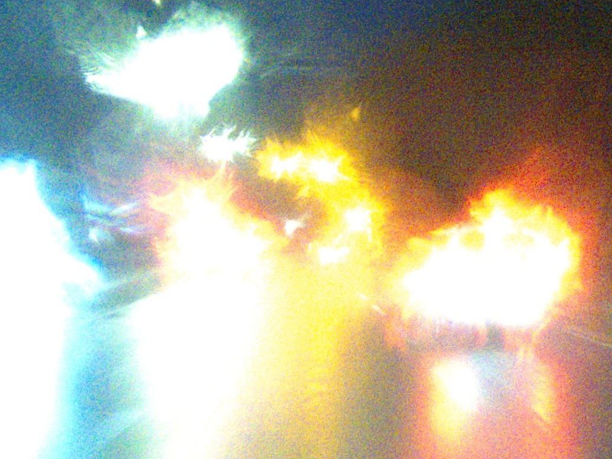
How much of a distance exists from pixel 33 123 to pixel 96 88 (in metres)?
1.56

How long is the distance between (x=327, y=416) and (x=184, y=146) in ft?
153

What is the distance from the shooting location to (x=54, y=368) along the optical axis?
2153 centimetres

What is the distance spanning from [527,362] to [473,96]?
95.9 feet

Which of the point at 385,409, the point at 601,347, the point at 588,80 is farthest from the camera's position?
the point at 588,80

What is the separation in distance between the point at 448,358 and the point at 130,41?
11.3m

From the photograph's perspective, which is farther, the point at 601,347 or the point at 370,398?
the point at 601,347

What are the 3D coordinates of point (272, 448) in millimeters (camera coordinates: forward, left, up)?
(7382, 258, -1624)

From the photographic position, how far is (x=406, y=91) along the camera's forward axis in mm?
64050

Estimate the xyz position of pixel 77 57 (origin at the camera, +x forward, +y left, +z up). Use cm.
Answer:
(2163, 508, 365)

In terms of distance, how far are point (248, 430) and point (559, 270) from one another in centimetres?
778

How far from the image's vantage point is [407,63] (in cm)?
6416

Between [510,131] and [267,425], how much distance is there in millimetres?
36402

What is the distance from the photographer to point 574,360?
14.0 m

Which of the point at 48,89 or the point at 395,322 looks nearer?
the point at 395,322

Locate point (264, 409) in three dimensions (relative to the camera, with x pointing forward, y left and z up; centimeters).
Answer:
(900, 39, -163)

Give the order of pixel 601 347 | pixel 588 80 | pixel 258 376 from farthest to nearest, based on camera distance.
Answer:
1. pixel 588 80
2. pixel 601 347
3. pixel 258 376

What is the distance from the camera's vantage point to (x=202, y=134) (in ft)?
178

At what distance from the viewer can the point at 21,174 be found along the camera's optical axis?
70.7 feet

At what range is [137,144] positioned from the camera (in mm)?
22042

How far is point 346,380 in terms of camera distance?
10.9 metres

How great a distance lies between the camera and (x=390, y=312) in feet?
47.6

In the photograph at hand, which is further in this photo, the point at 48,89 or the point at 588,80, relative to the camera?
the point at 588,80
